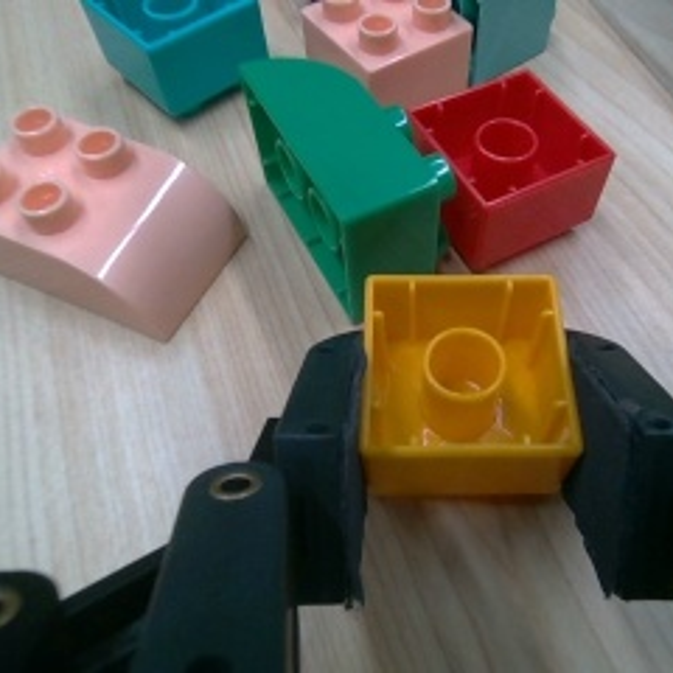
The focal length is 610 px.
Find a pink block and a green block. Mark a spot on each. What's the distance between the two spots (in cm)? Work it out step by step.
Pink block: at (91, 217), depth ≈ 11.5 cm
Green block: at (343, 175), depth ≈ 9.2 cm
Offset across the image ≈ 5.0 cm
Depth offset = 11.5 - 9.2 = 2.3 cm
Total distance = sqrt(offset across the image^2 + depth offset^2) = sqrt(5.0^2 + 2.3^2) = 5.5 cm
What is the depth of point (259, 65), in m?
0.105
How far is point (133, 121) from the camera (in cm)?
15.8
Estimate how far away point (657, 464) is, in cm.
6.5
